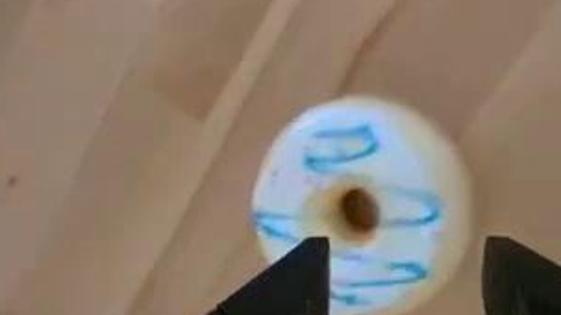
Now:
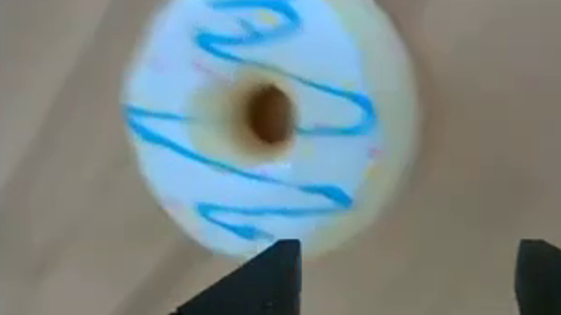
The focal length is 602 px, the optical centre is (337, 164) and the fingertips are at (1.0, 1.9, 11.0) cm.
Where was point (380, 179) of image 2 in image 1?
[445, 256]
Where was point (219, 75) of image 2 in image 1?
[322, 186]
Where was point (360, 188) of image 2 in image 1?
[430, 263]
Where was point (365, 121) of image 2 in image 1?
[431, 213]
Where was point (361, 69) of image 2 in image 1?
[425, 176]
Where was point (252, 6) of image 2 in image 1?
[346, 136]
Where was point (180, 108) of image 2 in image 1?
[295, 211]
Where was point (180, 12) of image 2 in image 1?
[292, 141]
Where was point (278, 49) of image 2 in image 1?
[364, 165]
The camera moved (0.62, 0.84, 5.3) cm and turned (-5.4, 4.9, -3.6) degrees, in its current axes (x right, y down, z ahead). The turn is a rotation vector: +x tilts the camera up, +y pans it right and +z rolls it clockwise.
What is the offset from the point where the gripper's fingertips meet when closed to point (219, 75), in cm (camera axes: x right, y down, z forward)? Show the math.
In image 1: (322, 186)
Lens distortion: small
Without the rotation = (322, 186) rotated by (5.4, -4.9, 3.6) degrees = (271, 127)
Parallax in x = 271 - 219 = 52 px
Pixels from centre = 271 - 337 = -66 px
Depth = (focal length * move right - pixels from centre * move ahead) / parallax = (602 * 0.62 - (-66) * 5.3) / 52 = (373.24 - (-349.8)) / 52 = 723.04 / 52 = 13.9 cm
Right of the camera = (x - centre x) * depth / focal length = (219 - 337) * 13.9 / 602 = -2.7 cm
Down from the camera = (y - centre y) * depth / focal length = (75 - 164) * 13.9 / 602 = -2.1 cm
From the fingertips = (right, down, depth) - fingertips = (-2.7, -2.1, 13.9) - (1.0, 1.9, 11.0) = (-3.7, -4.0, 2.9) cm
Between the fingers? no
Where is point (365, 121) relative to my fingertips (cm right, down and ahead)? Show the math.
In image 1: (431, 213)
Lens distortion: small
Without the rotation = (431, 213) rotated by (5.4, -4.9, 3.6) degrees = (377, 160)
Parallax in y = 160 - 121 = 39 px
Pixels from centre = 160 - 164 = -4 px
Depth = (focal length * move down - pixels from centre * move ahead) / parallax = (602 * 0.84 - (-4) * 5.3) / 39 = (505.68 - (-21.2)) / 39 = 526.88 / 39 = 13.5 cm
Right of the camera = (x - centre x) * depth / focal length = (365 - 337) * 13.5 / 602 = 0.6 cm
Down from the camera = (y - centre y) * depth / focal length = (121 - 164) * 13.5 / 602 = -1.0 cm
From the fingertips = (right, down, depth) - fingertips = (0.6, -1.0, 13.5) - (1.0, 1.9, 11.0) = (-0.4, -2.9, 2.5) cm
Between the fingers? no
